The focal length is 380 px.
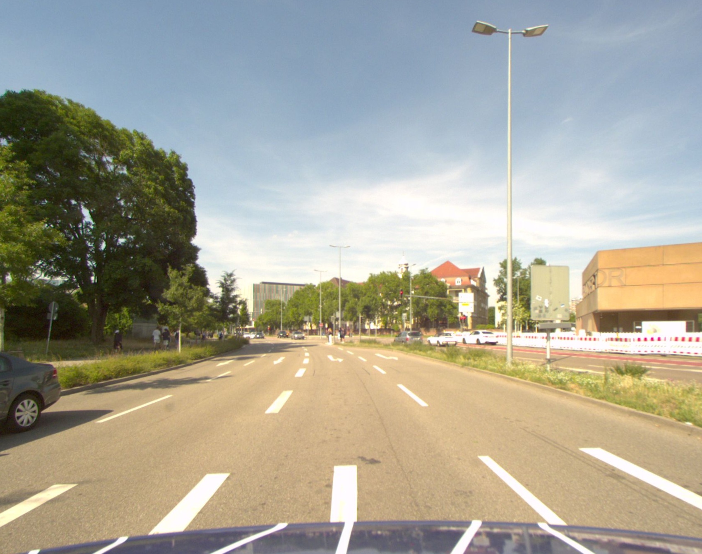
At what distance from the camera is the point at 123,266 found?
26185mm

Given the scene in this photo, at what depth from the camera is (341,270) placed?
48.3m

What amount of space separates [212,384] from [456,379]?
8.05m

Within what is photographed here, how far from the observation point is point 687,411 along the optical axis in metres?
5.95

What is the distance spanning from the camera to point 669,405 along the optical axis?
23.2 feet

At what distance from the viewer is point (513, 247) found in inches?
532

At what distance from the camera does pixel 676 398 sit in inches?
289

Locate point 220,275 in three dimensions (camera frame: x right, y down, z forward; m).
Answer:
(-11.22, 0.03, 32.71)

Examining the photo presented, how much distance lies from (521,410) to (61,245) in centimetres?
1269

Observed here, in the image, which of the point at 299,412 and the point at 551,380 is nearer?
the point at 299,412

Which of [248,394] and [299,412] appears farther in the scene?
[248,394]

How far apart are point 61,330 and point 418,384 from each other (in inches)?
1496

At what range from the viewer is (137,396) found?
1015 centimetres

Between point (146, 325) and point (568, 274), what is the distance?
146 ft

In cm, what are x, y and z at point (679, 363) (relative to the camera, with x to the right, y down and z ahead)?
(1466, 388, 1652)

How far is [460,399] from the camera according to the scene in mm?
8351

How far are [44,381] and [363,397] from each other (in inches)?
250

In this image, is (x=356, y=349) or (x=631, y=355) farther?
(x=356, y=349)

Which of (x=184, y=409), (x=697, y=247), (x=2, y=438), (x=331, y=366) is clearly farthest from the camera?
(x=697, y=247)

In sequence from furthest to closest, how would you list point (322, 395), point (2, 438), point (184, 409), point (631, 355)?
point (631, 355), point (322, 395), point (184, 409), point (2, 438)

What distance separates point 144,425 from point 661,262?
34551mm

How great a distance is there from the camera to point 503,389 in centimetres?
955

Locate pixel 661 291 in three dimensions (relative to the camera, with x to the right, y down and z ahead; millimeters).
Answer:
(22807, 1176, 27969)
